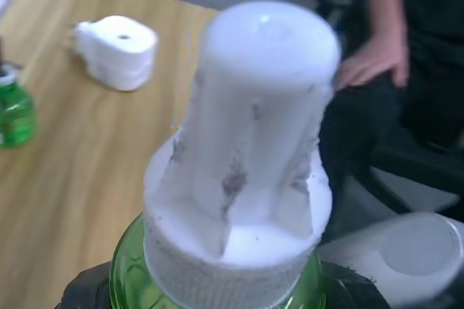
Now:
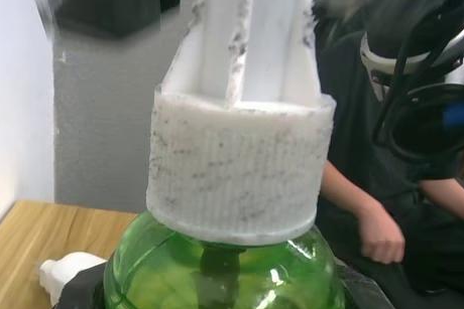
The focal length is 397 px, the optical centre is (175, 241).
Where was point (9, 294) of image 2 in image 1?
[43, 57]
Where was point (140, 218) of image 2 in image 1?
moved
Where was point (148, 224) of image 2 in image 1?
moved
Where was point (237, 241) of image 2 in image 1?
moved
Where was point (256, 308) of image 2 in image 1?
moved
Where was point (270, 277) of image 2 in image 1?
moved
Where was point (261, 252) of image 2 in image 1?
moved
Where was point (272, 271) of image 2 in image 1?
moved
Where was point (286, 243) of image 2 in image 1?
moved
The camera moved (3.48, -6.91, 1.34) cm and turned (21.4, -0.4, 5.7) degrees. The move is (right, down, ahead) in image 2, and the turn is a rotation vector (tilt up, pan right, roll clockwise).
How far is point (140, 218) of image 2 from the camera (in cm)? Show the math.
Same point in image 1: it moved, so can't triangulate
Depth ≈ 7.2 cm
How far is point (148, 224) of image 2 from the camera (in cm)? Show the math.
Same point in image 1: it moved, so can't triangulate
Depth ≈ 6.8 cm
